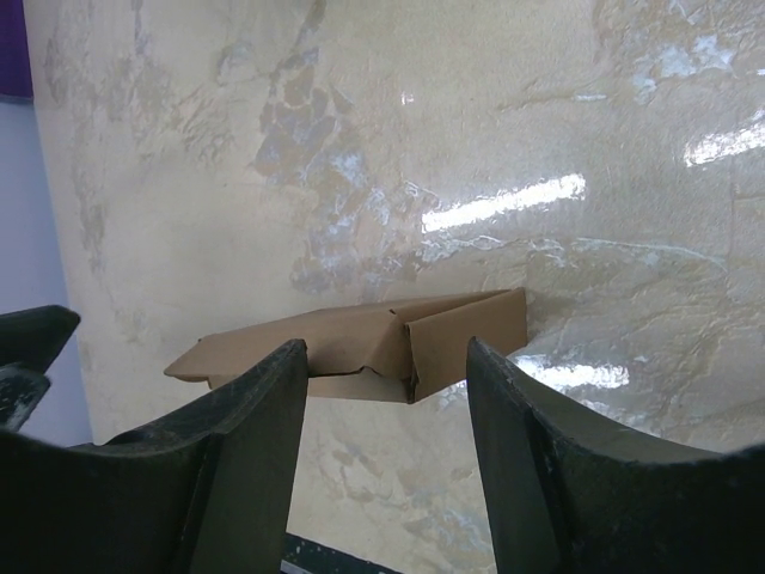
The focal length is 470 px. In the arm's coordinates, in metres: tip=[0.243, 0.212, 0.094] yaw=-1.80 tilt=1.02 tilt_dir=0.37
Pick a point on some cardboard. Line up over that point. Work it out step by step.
Cardboard: at (397, 352)
Going straight down, the gripper lands at: (387, 350)
Offset right in the image ~ 0.001 m
Offset up in the image ~ -0.001 m
Image right, in the arm's axes = (cos(yaw), sin(yaw)) = (cos(-1.80), sin(-1.80)) = (-0.227, -0.974)
Image up, in the arm's axes = (-sin(yaw), cos(yaw)) = (0.974, -0.227)
Move = offset right * image right + offset up * image up = 0.001 * (-0.227, -0.974) + (-0.001) * (0.974, -0.227) = (-0.001, -0.001) m
Target = tip + move = (0.243, 0.212) + (-0.001, -0.001) = (0.242, 0.211) m
Length of the move = sqrt((-0.001)**2 + (-0.001)**2) = 0.001 m
Lined up already (within 0.02 m)? 0.001 < 0.02, so yes
